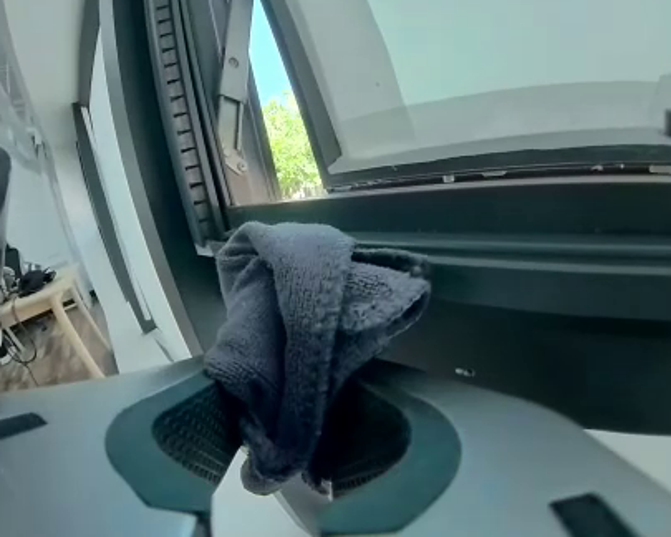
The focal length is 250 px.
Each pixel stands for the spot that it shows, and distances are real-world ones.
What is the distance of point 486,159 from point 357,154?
151 millimetres

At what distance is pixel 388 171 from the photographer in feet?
0.773

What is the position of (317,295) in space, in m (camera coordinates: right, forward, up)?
(-0.006, 0.078, -0.009)

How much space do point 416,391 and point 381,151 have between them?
262 mm

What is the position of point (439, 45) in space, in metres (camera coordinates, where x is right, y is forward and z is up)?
(0.107, 0.175, 0.200)

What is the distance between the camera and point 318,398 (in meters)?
0.076

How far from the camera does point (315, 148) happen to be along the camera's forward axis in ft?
0.870

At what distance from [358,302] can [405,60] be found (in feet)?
0.831

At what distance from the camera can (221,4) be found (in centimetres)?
17.4

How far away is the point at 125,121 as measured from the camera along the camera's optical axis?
14.3 centimetres

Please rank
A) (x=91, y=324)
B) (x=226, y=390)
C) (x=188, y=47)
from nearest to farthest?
(x=226, y=390) → (x=188, y=47) → (x=91, y=324)

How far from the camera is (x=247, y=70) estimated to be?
0.193 meters

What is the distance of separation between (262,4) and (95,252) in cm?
268.6

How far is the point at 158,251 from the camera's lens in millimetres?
192

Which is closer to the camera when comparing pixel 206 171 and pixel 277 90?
pixel 206 171

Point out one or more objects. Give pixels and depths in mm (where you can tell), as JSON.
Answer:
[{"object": "cloth", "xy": [305, 312], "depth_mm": 78}, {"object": "frame rail", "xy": [559, 262]}]

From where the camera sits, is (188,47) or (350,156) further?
(350,156)

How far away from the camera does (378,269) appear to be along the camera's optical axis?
83mm
